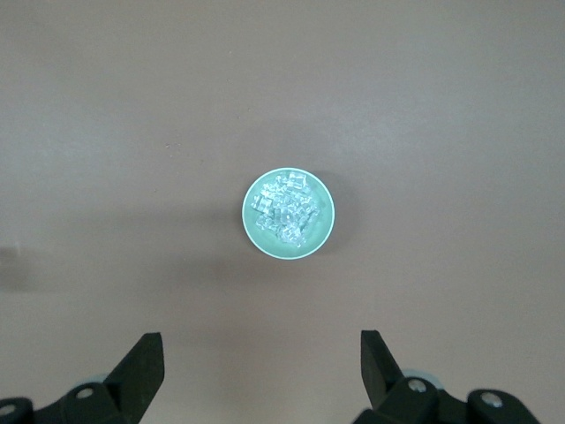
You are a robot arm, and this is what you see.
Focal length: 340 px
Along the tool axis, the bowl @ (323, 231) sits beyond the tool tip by 34 centimeters.
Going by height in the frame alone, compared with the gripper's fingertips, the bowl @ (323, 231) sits higher.
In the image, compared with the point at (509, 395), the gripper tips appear higher.
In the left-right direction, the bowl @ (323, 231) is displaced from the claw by 7 centimeters to the right.
